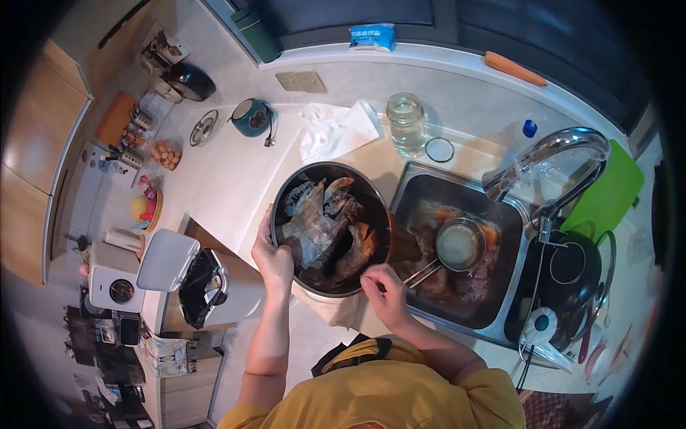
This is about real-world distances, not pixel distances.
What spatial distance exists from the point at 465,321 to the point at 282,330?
0.57m

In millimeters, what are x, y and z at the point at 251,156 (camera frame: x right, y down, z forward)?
(-346, -243, 836)

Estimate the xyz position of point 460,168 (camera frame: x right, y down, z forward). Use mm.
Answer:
(355, -134, 542)

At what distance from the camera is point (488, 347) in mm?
357

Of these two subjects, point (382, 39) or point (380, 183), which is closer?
point (382, 39)

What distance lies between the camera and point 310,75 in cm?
57.3

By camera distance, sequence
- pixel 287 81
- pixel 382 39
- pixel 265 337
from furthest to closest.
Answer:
1. pixel 287 81
2. pixel 382 39
3. pixel 265 337

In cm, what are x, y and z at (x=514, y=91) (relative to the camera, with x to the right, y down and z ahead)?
(39.8, -27.8, 30.3)

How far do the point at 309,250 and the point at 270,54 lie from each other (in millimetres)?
622

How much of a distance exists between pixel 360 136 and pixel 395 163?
133mm

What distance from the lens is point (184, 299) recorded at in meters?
0.91

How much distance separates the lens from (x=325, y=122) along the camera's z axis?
68.9 centimetres

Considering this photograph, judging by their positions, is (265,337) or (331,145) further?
(331,145)

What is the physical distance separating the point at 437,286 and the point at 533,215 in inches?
15.38

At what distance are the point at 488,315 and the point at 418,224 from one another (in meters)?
0.41

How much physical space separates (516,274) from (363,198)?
47.4cm

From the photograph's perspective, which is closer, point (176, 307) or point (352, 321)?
point (352, 321)

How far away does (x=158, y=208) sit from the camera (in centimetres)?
105.9

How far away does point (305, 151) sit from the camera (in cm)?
71.9

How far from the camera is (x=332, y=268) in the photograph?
461 mm

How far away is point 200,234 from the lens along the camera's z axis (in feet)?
3.01

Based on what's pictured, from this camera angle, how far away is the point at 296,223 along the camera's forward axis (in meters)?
0.39

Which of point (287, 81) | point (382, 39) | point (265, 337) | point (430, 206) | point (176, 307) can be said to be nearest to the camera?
point (265, 337)
